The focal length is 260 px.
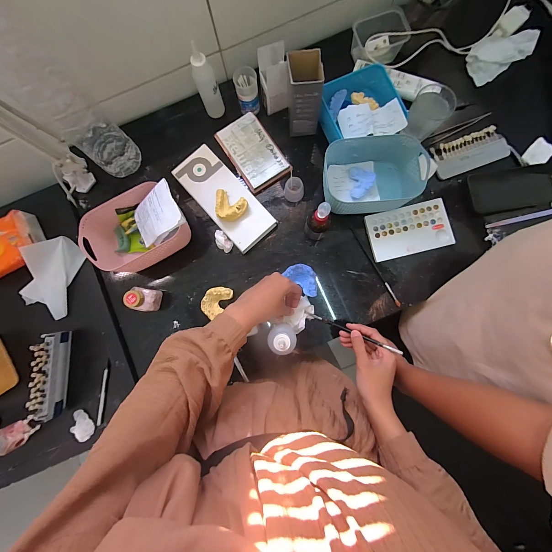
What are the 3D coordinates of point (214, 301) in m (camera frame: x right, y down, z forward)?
(-0.121, 0.051, 0.513)

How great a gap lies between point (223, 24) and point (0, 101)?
1.313ft

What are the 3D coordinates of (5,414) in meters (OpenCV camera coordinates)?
(-0.658, 0.337, 0.634)

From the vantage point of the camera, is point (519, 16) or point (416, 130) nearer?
point (416, 130)

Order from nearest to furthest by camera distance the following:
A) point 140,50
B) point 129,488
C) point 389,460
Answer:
1. point 129,488
2. point 389,460
3. point 140,50

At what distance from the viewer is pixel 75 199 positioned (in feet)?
1.891

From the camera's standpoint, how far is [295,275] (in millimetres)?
509

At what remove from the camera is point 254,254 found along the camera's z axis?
52.8cm

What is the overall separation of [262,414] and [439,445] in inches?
42.04

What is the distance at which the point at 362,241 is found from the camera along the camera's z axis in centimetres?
52.8

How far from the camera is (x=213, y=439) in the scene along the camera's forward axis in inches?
13.69

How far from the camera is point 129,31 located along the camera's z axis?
1.747ft

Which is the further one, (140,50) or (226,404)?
(140,50)

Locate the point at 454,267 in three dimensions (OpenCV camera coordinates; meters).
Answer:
(0.351, -0.018, 0.512)

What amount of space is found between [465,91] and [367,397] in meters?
0.718

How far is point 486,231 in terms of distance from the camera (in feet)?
1.734

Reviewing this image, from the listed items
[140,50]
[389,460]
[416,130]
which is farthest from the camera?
[140,50]

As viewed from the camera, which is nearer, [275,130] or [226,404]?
[226,404]

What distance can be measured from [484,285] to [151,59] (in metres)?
0.796

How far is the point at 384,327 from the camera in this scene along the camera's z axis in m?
0.598

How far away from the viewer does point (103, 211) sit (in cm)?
50.0

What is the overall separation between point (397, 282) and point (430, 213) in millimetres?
152

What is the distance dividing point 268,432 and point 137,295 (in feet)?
1.027
